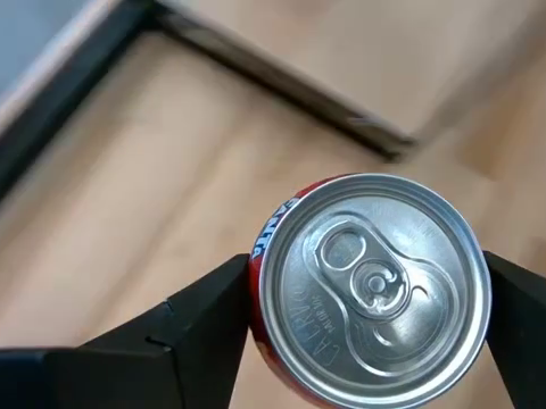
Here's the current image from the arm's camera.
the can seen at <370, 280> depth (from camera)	8.1 cm
